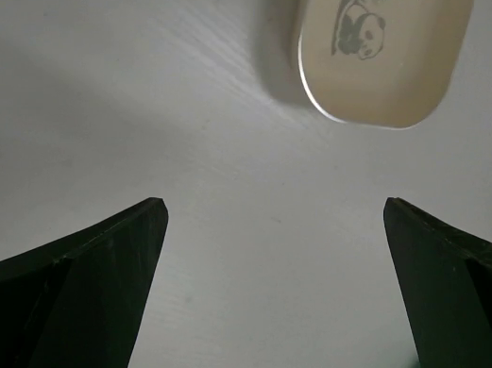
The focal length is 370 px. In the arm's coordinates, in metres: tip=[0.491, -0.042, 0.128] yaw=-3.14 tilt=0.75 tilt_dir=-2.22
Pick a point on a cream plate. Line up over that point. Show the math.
Cream plate: pixel (386, 3)
Going straight down, the gripper lands at: (196, 145)
Offset right in the picture ≈ 0.149 m
Offset up in the picture ≈ 0.091 m
Picture right, in the arm's axes = (cos(yaw), sin(yaw)) = (cos(-3.14), sin(-3.14)) = (-1.000, -0.002)
Picture up, in the arm's axes = (-sin(yaw), cos(yaw)) = (0.002, -1.000)
Move = offset right * picture right + offset up * picture up = 0.149 * (-1.000, -0.002) + 0.091 * (0.002, -1.000) = (-0.149, -0.091) m
Goal = tip + move = (0.491, -0.042) + (-0.149, -0.091) = (0.342, -0.133) m
Distance to move = sqrt((-0.149)^2 + (-0.091)^2) = 0.175 m
Lined up before moving (within 0.02 m)? 0.175 >= 0.02, so no
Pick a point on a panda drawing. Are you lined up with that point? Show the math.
Panda drawing: pixel (359, 29)
Going straight down, the gripper lands at: (196, 145)
Offset right in the picture ≈ 0.125 m
Offset up in the picture ≈ 0.072 m
Picture right, in the arm's axes = (cos(yaw), sin(yaw)) = (cos(-3.14), sin(-3.14)) = (-1.000, -0.002)
Picture up, in the arm's axes = (-sin(yaw), cos(yaw)) = (0.002, -1.000)
Move = offset right * picture right + offset up * picture up = 0.125 * (-1.000, -0.002) + 0.072 * (0.002, -1.000) = (-0.125, -0.072) m
Goal = tip + move = (0.491, -0.042) + (-0.125, -0.072) = (0.366, -0.114) m
Distance to move = sqrt((-0.125)^2 + (-0.072)^2) = 0.144 m
Lined up (within 0.02 m)? 0.144 >= 0.02, so no
